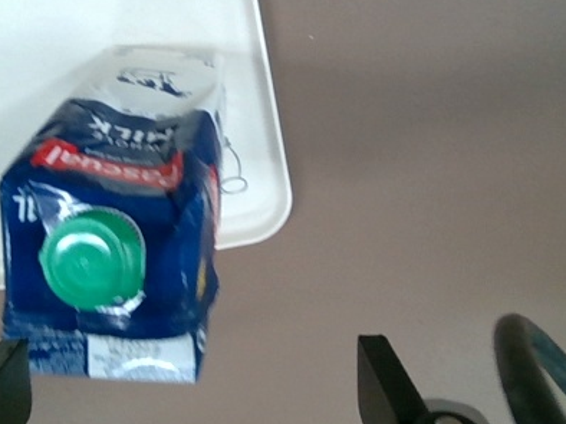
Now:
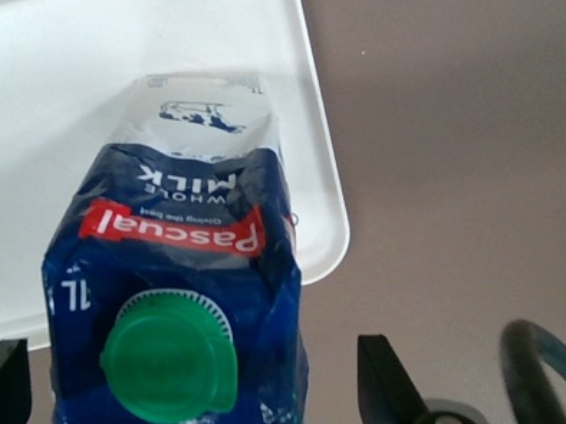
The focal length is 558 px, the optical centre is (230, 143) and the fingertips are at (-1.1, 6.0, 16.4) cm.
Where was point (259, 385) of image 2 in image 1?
[164, 284]
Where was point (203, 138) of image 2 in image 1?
[151, 99]
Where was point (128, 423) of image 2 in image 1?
[60, 311]
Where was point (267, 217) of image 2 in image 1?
[187, 160]
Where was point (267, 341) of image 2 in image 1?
[172, 251]
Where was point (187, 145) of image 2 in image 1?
[136, 104]
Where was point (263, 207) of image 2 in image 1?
[186, 153]
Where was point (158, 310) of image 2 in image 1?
[88, 223]
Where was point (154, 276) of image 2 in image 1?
[87, 198]
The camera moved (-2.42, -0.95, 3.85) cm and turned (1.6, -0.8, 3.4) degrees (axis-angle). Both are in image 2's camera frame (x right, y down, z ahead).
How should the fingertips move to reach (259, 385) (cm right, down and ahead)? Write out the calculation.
Same point in image 1: (164, 284)
Lens distortion: small
Without the rotation = (164, 284) rotated by (-1.6, 0.8, -3.4) degrees = (180, 304)
Shift in y = 304 − 385 = -81 px
Pixels from centre = 304 − 143 = 161 px
Depth = (focal length × move down − pixels from centre × move ahead) ÷ shift = (558 × (-0.95) − 161 × 3.85) ÷ (-81) = (-530.1 − 619.85) ÷ (-81) = -1149.95 ÷ (-81) = 14.2 cm
Right of the camera = (x − centre x) × depth ÷ focal length = (259 − 230) × 14.2 ÷ 558 = 0.7 cm
Down from the camera = (y − centre y) × depth ÷ focal length = (385 − 143) × 14.2 ÷ 558 = 6.2 cm
From the fingertips = (right, down, depth) − fingertips = (0.7, 6.2, 14.2) − (-1.1, 6.0, 16.4) = (1.8, 0.2, -2.2) cm
If I closed now, would that point be between the fingertips? yes
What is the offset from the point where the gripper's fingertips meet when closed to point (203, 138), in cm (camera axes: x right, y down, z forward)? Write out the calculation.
Same point in image 1: (151, 99)
Lens distortion: small
Without the rotation = (151, 99) rotated by (-1.6, 0.8, -3.4) degrees = (157, 119)
Shift in x = 157 − 203 = -46 px
Pixels from centre = 157 − 230 = -73 px
Depth = (focal length × move right − pixels from centre × move ahead) ÷ shift = (558 × (-2.42) − (-73) × 3.85) ÷ (-46) = (-1350.36 − (-281.05)) ÷ (-46) = -1069.31 ÷ (-46) = 23.2 cm
Right of the camera = (x − centre x) × depth ÷ focal length = (203 − 230) × 23.2 ÷ 558 = -1.1 cm
Down from the camera = (y − centre y) × depth ÷ focal length = (138 − 143) × 23.2 ÷ 558 = -0.2 cm
From the fingertips = (right, down, depth) − fingertips = (-1.1, -0.2, 23.2) − (-1.1, 6.0, 16.4) = (0.0, -6.2, 6.8) cm
If I closed now, would that point be between the fingertips? no
